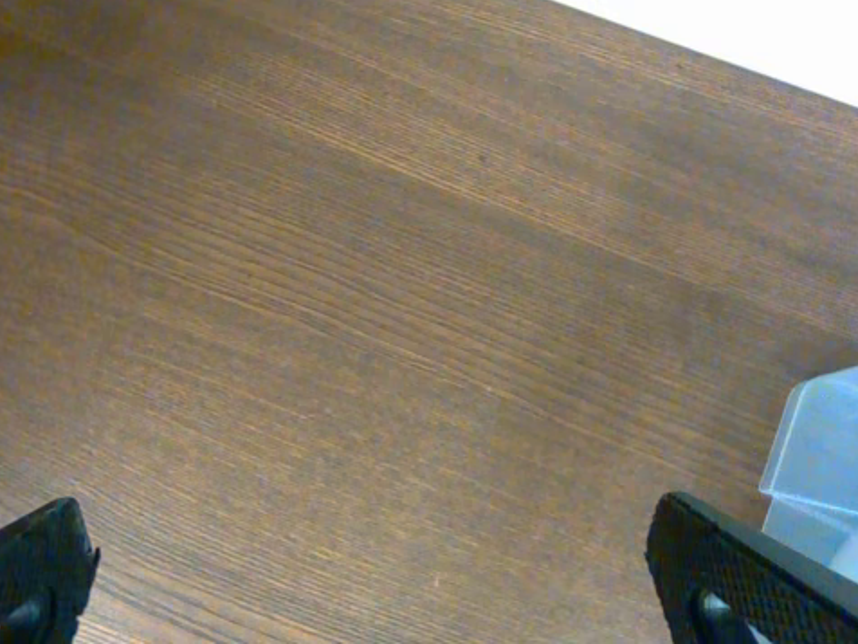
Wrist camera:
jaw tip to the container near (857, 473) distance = 333 mm
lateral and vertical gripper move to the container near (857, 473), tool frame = 253 mm right and 135 mm down
